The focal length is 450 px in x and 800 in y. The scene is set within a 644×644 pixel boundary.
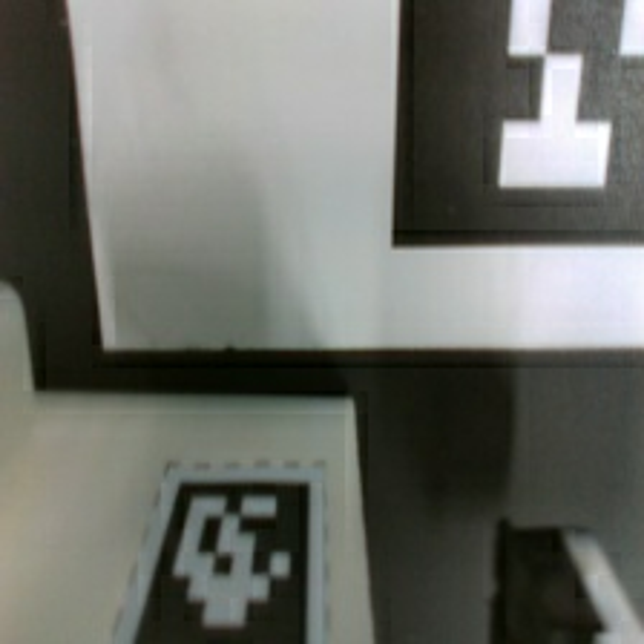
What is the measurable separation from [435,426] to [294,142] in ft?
0.135

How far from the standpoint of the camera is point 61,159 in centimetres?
7.9

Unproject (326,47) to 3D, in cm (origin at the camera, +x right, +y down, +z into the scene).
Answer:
(0.0, -2.5, 7.6)

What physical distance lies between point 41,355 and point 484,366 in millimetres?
84

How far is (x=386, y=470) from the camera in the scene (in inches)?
3.59

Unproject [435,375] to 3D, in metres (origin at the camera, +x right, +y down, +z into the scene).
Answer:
(0.021, 0.006, 0.087)

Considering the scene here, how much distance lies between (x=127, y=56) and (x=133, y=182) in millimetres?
12

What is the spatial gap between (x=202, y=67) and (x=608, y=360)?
0.081 m

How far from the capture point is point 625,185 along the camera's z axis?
80mm

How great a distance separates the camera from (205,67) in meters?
0.077

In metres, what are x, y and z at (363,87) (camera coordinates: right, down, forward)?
(0.006, -0.022, 0.077)

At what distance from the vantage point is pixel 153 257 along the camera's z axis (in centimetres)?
8.3

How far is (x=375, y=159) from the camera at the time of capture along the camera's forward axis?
80mm

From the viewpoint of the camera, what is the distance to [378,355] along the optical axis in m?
0.086

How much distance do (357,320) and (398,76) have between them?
0.025 m

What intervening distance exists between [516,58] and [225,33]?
4.8 cm

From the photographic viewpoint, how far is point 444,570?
96mm

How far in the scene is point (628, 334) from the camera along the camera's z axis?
0.086 m
